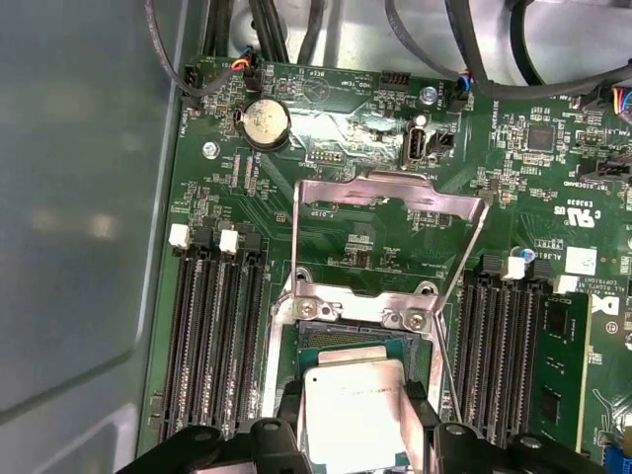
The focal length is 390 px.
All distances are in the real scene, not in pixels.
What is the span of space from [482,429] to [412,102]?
0.477ft

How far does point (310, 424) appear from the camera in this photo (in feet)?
0.516

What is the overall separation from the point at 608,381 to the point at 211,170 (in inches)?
7.76

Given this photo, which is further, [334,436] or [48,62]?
[334,436]

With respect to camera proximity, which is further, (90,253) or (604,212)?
(604,212)

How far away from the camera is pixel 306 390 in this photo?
15.8 cm

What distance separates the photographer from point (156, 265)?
17.1cm

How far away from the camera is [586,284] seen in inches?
6.69

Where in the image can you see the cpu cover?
(391, 187)

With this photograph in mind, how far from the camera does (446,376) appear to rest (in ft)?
0.549

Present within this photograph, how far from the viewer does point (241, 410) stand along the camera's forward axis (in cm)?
16.8

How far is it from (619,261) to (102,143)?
0.695ft

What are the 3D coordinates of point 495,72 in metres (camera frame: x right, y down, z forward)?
(0.088, -0.084, 0.189)

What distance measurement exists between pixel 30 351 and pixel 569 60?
9.73 inches

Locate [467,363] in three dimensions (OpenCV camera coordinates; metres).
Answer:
(0.066, 0.051, 0.167)

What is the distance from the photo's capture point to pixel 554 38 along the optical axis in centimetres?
18.9

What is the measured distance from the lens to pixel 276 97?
177mm

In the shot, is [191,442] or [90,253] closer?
[191,442]
